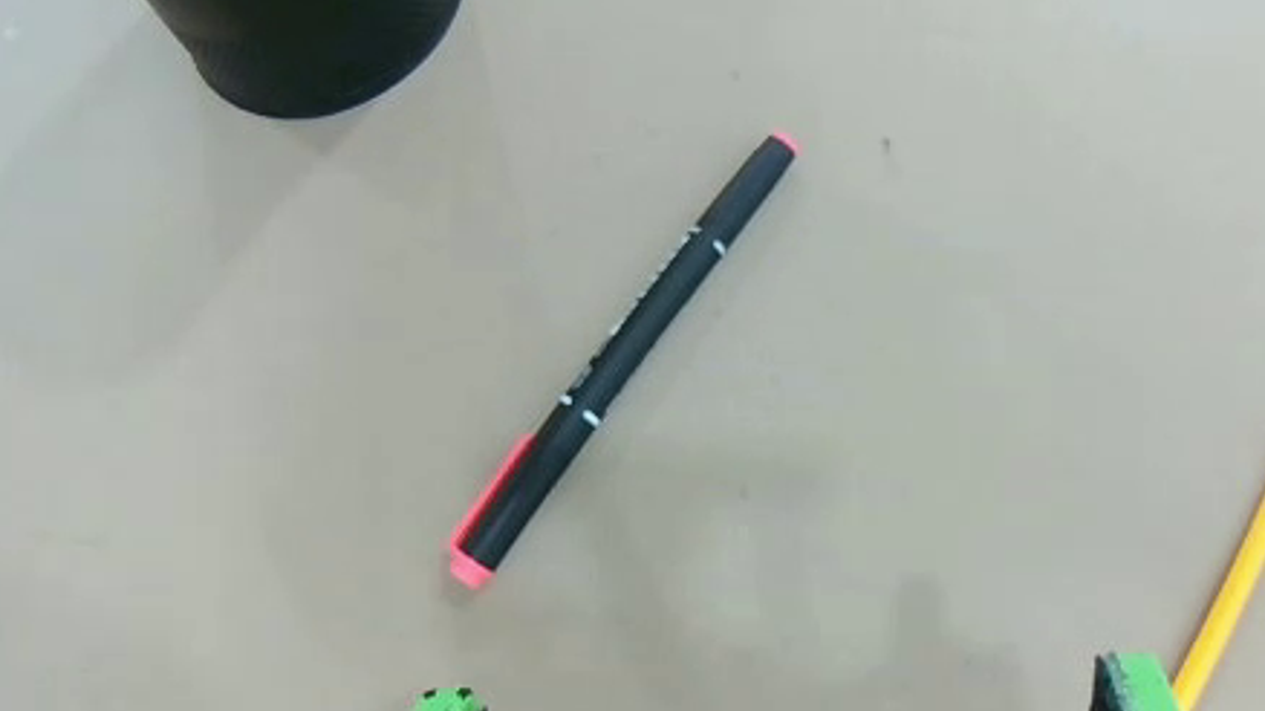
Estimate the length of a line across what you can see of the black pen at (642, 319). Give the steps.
True size: about 13.0 cm
Edges: (457, 574), (777, 135)
Apparent size = sqrt((777 - 457)^2 + (574 - 135)^2) = 543 px
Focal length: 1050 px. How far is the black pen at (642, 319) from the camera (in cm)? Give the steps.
Distance from the camera = focal length * true size / apparent size = 1050 * 13.0 / 543 = 25.1 cm
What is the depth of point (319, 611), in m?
0.233
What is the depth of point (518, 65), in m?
0.251
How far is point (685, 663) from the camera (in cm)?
24.4
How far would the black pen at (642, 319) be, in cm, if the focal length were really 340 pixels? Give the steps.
Distance from the camera = focal length * true size / apparent size = 340 * 13.0 / 543 = 8.1 cm
